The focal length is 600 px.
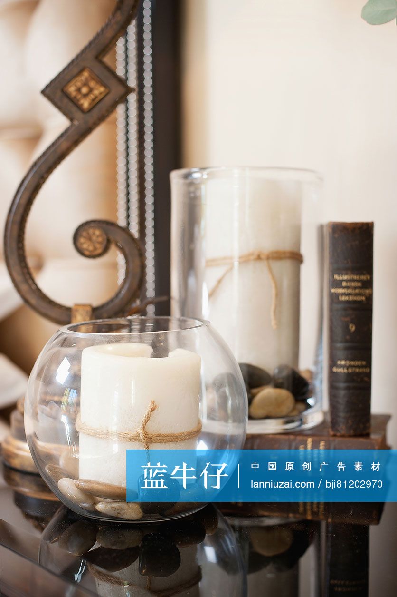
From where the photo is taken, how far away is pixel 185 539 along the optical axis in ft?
1.44

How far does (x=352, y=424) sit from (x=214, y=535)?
0.18 meters

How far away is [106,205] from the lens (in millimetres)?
936

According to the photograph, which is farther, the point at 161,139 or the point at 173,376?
the point at 161,139

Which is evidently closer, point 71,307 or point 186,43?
point 71,307

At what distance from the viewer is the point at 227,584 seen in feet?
1.25

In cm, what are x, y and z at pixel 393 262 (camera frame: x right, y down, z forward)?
(23, -4, 70)

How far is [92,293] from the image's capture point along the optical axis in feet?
3.12

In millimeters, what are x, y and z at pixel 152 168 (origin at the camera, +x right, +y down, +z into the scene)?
(-69, -194, 896)

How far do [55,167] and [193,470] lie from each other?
1.17ft

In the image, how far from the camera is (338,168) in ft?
2.41

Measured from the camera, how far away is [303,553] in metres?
0.43

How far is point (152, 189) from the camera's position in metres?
0.90

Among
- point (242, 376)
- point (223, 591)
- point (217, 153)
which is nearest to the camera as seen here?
point (223, 591)

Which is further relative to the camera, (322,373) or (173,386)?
(322,373)

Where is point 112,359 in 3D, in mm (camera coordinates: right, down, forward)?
(-61, 43, 429)

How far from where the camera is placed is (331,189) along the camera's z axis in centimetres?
74

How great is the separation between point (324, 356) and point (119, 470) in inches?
16.4

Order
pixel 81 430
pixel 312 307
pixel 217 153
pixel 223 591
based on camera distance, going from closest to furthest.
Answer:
1. pixel 223 591
2. pixel 81 430
3. pixel 312 307
4. pixel 217 153

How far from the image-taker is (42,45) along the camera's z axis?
0.92m

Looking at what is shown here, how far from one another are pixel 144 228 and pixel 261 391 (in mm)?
403

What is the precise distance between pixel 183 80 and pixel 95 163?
182 mm

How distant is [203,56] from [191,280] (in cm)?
39
